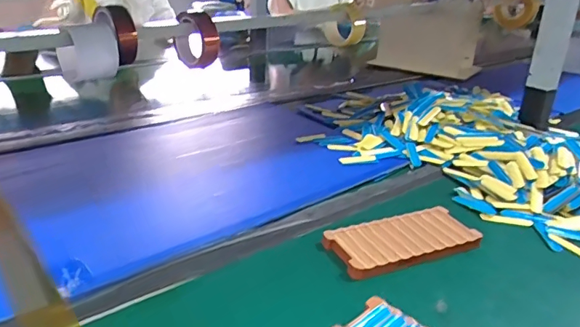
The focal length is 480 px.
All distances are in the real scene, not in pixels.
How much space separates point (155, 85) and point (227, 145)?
1.183 m

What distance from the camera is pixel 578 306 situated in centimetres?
50.3

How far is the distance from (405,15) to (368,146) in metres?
0.810

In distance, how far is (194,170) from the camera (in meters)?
0.922

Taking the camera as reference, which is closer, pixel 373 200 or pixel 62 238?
pixel 373 200

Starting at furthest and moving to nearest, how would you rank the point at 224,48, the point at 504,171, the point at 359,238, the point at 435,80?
the point at 224,48 → the point at 435,80 → the point at 504,171 → the point at 359,238

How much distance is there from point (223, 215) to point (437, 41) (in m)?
0.936

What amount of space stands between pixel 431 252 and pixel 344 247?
98mm

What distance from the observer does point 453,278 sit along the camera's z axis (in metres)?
0.512

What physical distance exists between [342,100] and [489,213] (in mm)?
531

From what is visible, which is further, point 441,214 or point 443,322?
point 441,214

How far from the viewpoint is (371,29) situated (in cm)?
210.5

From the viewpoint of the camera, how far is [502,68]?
1.435m

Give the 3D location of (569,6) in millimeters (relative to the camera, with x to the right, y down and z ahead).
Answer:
(472, -266, 811)

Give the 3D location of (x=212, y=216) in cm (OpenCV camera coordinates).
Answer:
(-13.4, 9.2, 82.4)

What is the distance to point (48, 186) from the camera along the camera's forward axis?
83.3 centimetres

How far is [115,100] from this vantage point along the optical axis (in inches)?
78.20

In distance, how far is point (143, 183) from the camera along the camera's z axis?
912 mm

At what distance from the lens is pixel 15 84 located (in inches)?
48.38

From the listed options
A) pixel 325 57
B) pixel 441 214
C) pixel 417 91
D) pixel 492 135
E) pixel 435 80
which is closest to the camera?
pixel 441 214

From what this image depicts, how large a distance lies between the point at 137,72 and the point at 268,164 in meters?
1.353

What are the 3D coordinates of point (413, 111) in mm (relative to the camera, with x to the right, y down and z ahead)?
(239, -101, 921)

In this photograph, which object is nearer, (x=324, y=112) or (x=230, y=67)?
(x=324, y=112)
